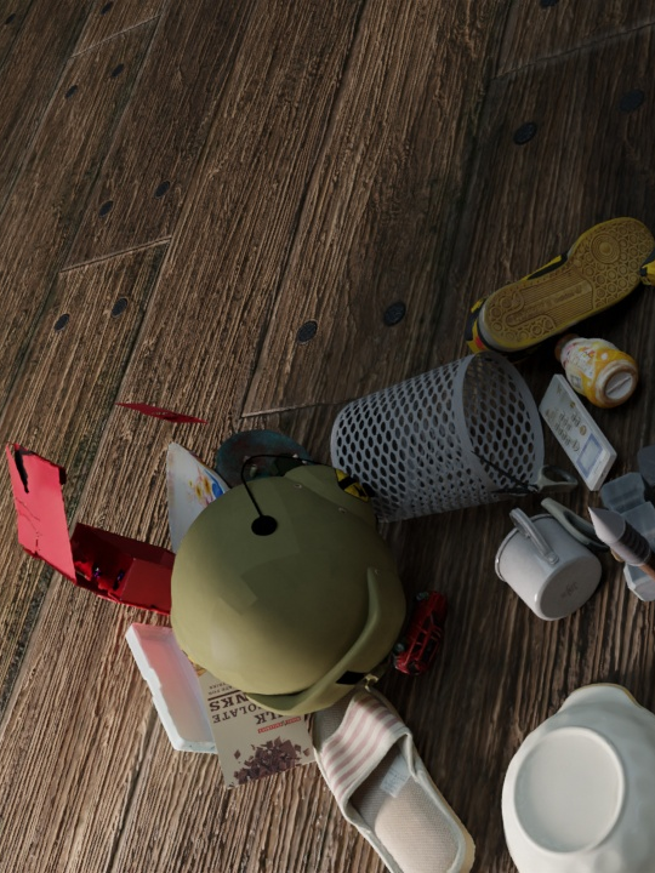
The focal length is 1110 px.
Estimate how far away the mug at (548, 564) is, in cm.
107.7
